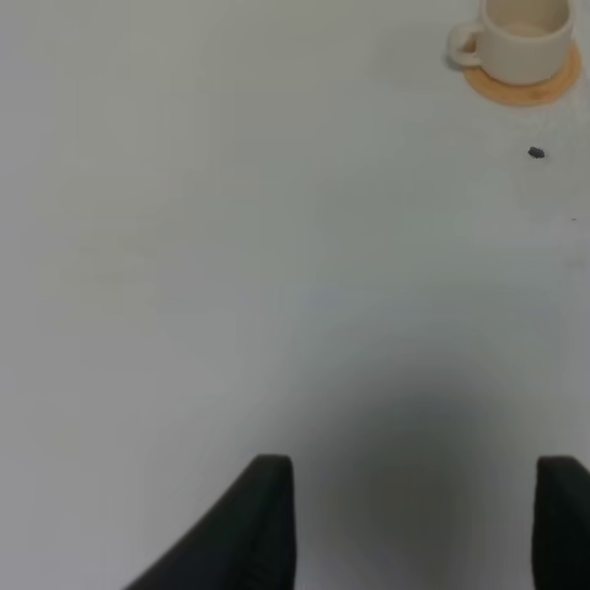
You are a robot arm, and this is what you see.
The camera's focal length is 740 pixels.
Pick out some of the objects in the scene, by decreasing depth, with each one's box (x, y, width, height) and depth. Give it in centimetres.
round cork coaster: [463, 42, 118, 65]; 45.8 cm
beige ceramic cup: [449, 0, 126, 85]; 42.9 cm

